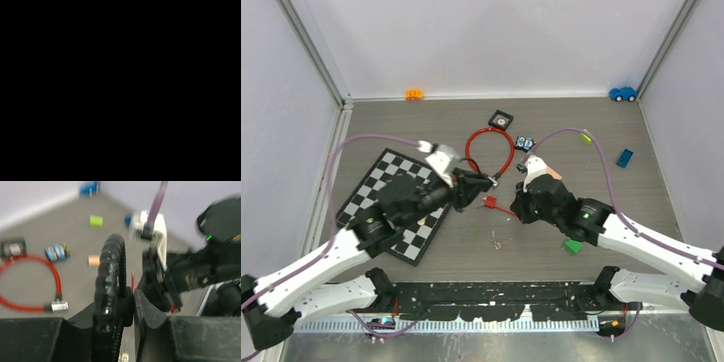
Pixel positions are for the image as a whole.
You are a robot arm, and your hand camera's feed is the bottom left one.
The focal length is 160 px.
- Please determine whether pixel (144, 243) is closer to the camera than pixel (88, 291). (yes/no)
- No
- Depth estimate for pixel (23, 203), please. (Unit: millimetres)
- Roughly 626 mm
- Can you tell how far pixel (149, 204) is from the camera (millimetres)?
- Roughly 760 mm
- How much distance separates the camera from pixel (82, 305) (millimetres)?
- Roughly 466 mm
